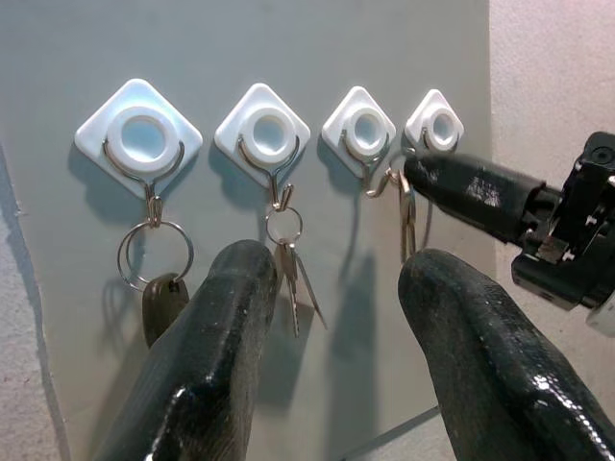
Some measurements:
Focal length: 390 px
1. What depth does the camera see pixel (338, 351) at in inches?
8.9 inches.
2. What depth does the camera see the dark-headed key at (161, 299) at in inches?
6.3 inches.
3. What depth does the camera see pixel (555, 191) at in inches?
6.3 inches.
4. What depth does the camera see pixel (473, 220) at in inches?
6.9 inches.
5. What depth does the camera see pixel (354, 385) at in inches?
9.3 inches.
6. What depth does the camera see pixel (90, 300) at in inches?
6.4 inches.
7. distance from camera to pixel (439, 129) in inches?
9.8 inches.
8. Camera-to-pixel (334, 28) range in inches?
8.3 inches.
